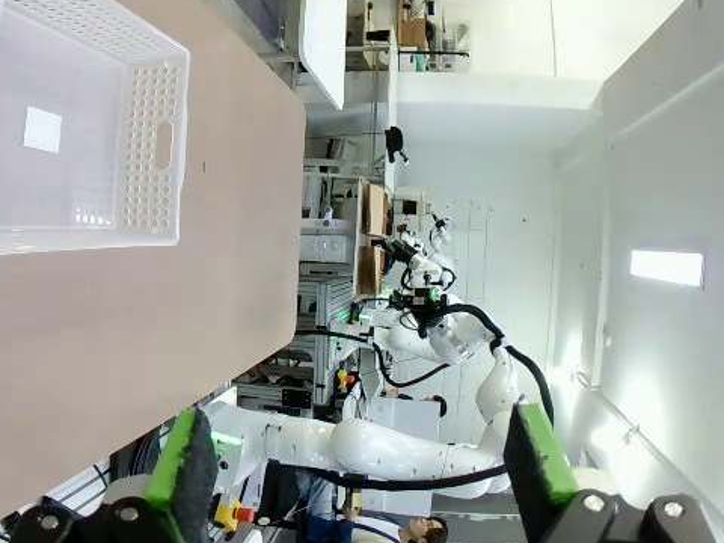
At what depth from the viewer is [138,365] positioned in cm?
60.8

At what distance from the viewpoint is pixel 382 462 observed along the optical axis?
1.05 metres

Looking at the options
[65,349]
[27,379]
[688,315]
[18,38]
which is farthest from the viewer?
[688,315]

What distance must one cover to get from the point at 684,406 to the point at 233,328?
225.1 centimetres

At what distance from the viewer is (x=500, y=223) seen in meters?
4.74

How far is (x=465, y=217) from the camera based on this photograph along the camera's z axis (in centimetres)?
478.2

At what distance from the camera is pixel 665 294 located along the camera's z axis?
2547mm

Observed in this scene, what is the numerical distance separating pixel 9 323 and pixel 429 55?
13.187 ft

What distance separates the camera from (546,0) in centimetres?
395.0

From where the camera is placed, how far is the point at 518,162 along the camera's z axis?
15.238ft

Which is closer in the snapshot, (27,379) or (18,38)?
(18,38)

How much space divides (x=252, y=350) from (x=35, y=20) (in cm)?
73.1

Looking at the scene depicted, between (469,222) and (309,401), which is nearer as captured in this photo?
(309,401)

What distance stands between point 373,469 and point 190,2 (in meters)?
0.90

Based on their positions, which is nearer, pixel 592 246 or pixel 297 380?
pixel 297 380

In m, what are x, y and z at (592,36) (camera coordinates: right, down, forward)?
(1.839, -1.856, 3.821)

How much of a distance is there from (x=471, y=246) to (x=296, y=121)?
12.365ft

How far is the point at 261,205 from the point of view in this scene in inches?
40.33

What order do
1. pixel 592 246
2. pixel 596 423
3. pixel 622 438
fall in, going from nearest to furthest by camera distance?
pixel 622 438, pixel 596 423, pixel 592 246

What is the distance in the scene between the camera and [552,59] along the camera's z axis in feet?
13.08

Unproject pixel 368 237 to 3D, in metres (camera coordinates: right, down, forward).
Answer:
(0.032, -0.156, 2.520)

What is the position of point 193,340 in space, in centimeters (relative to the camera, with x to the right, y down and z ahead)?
(-24.3, 10.0, 76.3)

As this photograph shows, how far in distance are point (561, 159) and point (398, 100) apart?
1.67 metres
